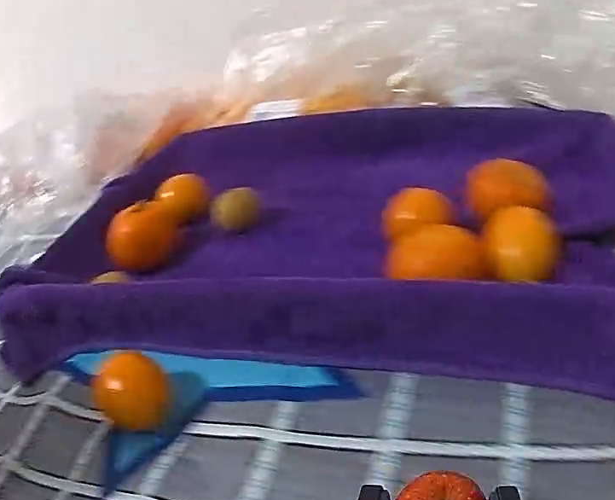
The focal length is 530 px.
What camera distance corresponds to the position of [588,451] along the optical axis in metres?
0.141

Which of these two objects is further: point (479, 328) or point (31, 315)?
point (31, 315)

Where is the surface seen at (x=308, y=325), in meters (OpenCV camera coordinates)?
(0.000, 0.029, 0.200)

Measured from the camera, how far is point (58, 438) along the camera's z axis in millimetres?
210

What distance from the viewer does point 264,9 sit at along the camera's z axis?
46.8 centimetres

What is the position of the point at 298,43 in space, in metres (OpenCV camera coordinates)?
(-0.018, -0.194, 0.470)

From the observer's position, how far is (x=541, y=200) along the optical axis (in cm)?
24.2

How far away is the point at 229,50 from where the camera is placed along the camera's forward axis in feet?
1.607

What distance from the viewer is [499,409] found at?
167 millimetres

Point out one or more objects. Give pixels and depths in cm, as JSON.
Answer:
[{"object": "purple towel", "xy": [343, 316], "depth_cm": 19.3}, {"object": "oranges", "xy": [466, 241], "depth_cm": 20.8}]

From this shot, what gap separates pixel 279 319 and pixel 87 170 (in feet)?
1.028

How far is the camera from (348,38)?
17.96 inches

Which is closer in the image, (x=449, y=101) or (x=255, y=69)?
(x=449, y=101)

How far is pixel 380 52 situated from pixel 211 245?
249mm

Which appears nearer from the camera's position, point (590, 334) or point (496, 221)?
point (590, 334)

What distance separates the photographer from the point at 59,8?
56.6cm

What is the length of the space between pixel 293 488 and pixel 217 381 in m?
0.066

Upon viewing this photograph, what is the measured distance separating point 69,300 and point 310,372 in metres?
0.129
